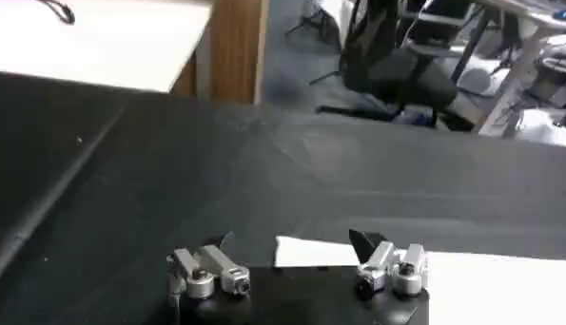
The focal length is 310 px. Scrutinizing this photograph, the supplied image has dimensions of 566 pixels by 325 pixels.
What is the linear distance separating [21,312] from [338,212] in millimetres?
245

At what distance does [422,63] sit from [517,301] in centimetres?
124.7

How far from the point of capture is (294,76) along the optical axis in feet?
8.384

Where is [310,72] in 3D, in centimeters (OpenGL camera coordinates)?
(23.3, 76.2, -266.6)

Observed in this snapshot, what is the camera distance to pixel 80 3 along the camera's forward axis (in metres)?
0.673

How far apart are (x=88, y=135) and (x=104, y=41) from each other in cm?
29.8

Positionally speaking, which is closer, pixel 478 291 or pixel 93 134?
pixel 478 291

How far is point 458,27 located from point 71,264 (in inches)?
161.29

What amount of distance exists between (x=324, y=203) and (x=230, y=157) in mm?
111

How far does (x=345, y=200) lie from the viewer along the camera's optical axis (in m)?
0.312

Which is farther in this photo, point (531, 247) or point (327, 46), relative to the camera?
point (327, 46)

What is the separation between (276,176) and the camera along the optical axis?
0.324 metres

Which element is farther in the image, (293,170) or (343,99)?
(343,99)

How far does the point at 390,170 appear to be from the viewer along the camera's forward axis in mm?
357

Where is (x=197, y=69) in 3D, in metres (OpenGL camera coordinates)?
(-0.268, 0.290, -0.977)

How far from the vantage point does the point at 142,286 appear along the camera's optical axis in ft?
0.717

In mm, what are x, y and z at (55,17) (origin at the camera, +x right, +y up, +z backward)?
(-432, 276, -586)

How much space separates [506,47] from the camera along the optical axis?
251.7 cm

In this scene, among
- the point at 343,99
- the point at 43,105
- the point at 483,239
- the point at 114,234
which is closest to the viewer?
the point at 114,234

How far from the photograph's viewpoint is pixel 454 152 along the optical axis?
0.403m

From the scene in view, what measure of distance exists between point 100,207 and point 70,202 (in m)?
0.026

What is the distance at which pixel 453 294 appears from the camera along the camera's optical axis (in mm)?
249

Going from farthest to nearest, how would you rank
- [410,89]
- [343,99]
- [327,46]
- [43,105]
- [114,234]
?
[327,46], [343,99], [410,89], [43,105], [114,234]
